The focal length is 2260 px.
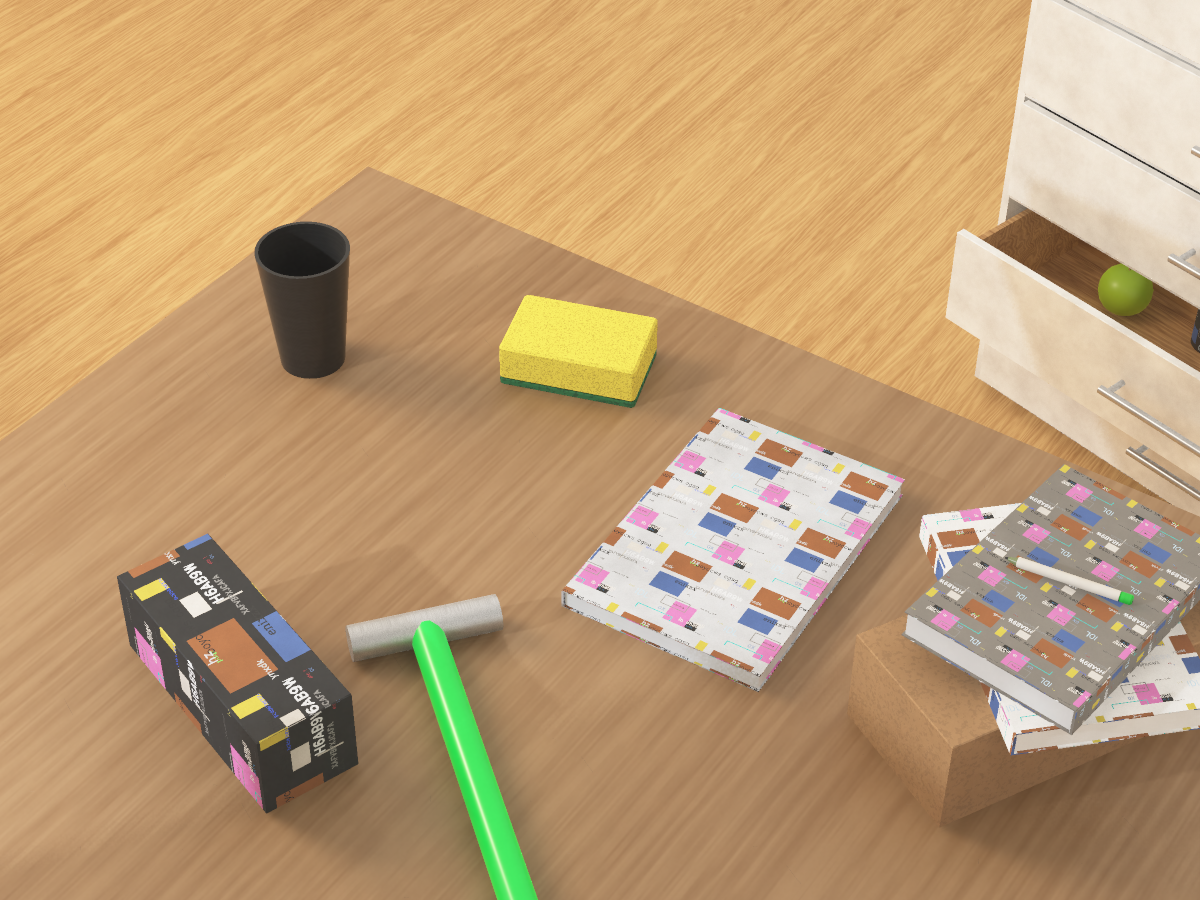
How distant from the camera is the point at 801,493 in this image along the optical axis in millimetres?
1730

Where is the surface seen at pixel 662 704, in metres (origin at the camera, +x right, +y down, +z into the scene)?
(0.044, 0.179, 1.591)

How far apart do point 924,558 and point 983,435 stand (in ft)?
0.503

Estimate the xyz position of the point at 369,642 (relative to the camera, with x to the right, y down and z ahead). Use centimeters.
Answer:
(-16.3, 13.6, 160.4)

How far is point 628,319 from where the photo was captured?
1852mm

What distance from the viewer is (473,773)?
151.0cm

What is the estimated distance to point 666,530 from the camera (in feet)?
5.573

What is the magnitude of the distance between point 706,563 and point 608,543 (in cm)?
7.5

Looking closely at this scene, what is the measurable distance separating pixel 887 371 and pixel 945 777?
1.654m

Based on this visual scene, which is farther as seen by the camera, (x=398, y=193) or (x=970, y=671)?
(x=398, y=193)

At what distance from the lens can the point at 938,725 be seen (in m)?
1.471

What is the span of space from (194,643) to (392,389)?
14.75 inches

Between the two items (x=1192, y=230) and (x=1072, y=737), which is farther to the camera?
(x=1192, y=230)

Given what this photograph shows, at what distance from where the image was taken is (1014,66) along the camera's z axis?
144.54 inches

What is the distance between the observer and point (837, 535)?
5.564 ft

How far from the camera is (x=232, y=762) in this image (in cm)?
153.2

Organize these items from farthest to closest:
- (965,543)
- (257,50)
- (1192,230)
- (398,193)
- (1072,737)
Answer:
(257,50) → (1192,230) → (398,193) → (965,543) → (1072,737)

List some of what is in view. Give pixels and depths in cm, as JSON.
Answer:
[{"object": "cup", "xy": [306, 295], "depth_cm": 178.4}, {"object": "pen", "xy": [1072, 580], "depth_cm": 150.1}]
